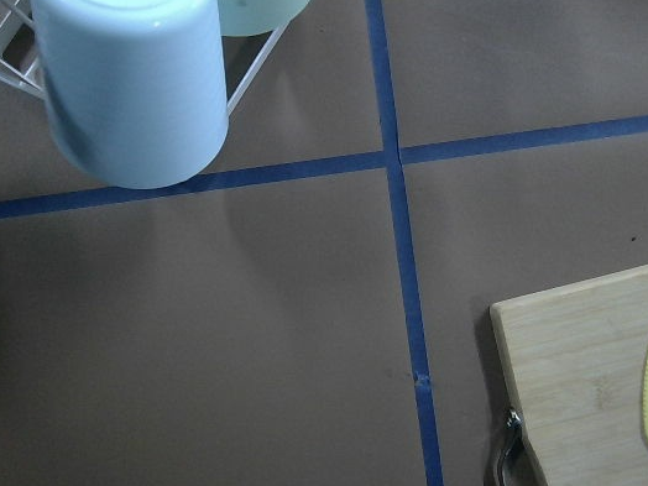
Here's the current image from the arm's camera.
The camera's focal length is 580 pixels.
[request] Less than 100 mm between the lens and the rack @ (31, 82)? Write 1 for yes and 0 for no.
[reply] 0
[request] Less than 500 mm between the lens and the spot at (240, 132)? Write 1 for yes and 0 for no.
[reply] 1
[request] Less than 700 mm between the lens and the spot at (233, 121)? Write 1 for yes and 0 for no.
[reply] 1
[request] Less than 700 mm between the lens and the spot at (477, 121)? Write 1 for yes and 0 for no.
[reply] 1
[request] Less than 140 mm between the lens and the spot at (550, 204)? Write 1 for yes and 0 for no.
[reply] 0
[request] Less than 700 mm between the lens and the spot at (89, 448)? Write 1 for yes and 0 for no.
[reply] 1
